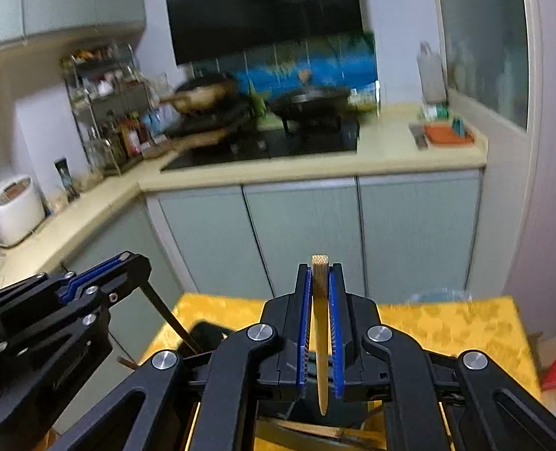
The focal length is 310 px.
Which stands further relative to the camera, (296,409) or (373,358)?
(296,409)

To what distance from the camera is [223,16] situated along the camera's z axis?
105.4 centimetres

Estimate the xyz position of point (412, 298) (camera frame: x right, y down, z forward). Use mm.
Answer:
(493, 282, 1044)

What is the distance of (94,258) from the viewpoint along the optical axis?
0.88 meters

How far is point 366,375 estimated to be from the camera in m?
0.07

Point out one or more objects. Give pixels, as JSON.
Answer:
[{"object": "light bamboo chopstick", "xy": [321, 351]}]

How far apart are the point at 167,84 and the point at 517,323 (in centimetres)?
169.4

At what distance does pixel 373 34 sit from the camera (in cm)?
106.4

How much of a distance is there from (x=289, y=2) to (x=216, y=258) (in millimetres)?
1056

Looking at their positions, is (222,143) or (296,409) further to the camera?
(222,143)

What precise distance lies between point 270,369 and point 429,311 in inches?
19.04

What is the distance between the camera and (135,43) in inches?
51.77

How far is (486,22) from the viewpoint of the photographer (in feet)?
1.72

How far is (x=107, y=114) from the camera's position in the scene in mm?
1212

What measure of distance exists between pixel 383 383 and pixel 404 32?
137.2cm

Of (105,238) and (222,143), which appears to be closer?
(105,238)

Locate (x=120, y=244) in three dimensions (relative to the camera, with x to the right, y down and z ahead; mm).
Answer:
(-571, 77, 1005)

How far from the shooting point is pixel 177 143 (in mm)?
1080
